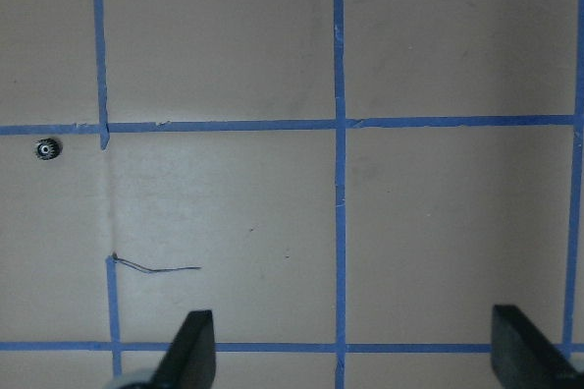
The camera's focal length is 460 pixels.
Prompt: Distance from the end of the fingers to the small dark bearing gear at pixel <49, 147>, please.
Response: I estimate 0.432 m.

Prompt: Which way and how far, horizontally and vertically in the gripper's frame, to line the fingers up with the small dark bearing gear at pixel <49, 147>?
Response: You'd move 0.290 m left and 0.028 m up.

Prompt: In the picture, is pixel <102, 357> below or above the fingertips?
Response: Pixel <102, 357> appears below the fingertips in the picture.

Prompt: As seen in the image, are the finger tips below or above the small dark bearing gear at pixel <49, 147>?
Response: In the image, the finger tips are below the small dark bearing gear at pixel <49, 147>.

